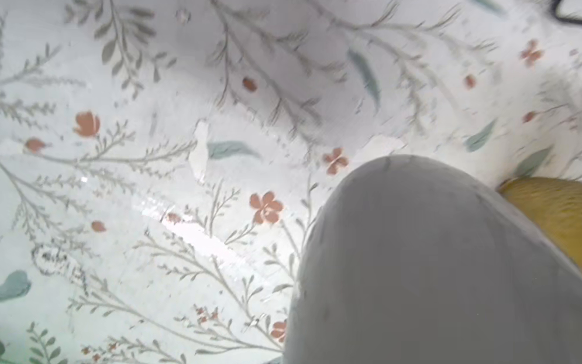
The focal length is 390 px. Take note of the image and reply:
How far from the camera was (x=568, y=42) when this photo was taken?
0.226 m

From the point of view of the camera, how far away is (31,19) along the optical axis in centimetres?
17.1

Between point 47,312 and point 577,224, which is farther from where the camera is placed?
point 47,312

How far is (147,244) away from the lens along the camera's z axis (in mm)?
212

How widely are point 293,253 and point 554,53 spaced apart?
190 millimetres

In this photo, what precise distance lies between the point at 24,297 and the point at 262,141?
0.143m

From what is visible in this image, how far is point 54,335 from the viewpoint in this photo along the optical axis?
0.709 feet

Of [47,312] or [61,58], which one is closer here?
[61,58]

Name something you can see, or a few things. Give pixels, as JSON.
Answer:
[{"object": "grey mug", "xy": [433, 334]}]

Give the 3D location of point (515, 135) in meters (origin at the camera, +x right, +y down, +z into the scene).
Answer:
(0.138, -0.027, 0.238)

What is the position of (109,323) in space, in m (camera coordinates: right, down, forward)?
(-0.099, 0.072, 0.220)

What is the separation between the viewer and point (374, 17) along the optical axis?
0.200 metres

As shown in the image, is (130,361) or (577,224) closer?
(577,224)

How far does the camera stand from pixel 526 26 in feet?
0.715

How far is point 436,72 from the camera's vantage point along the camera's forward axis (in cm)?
21.6

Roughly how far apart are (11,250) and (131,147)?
0.076 metres

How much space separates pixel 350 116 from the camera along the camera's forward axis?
0.213 metres

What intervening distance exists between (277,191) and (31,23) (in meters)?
0.135
